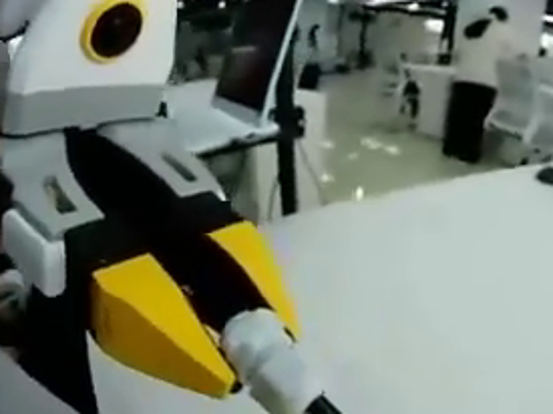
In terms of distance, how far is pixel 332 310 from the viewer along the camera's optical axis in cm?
45.3

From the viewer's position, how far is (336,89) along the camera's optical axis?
5.463 meters

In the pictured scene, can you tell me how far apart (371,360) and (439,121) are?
4.014 m

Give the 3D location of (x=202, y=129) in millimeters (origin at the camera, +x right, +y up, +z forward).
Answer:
(-129, 132, 706)

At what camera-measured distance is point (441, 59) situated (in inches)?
203.48

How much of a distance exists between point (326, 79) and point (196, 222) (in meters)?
5.855

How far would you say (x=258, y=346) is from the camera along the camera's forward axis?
11.0 cm

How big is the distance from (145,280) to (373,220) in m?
0.574

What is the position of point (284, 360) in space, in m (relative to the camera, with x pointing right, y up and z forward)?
(0.001, -0.040, 0.107)

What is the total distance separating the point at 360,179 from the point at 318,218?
261.0 cm

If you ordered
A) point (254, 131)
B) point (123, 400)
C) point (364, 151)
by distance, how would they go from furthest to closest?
point (364, 151), point (254, 131), point (123, 400)

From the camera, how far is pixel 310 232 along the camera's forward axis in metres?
0.642

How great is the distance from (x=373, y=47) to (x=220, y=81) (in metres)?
5.334

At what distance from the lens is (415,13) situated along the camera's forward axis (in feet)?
17.587

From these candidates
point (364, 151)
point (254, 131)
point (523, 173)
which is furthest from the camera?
point (364, 151)

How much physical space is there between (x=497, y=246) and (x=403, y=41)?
557.7 centimetres

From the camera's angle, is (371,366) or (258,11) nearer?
(371,366)

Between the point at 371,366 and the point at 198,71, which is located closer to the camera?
the point at 371,366

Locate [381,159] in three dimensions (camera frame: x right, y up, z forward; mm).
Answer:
(881, 422, 3615)

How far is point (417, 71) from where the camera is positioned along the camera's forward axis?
4.152 metres

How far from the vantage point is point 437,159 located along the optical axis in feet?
11.550

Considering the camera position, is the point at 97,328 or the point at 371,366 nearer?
the point at 97,328

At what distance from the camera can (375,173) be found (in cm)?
333.3
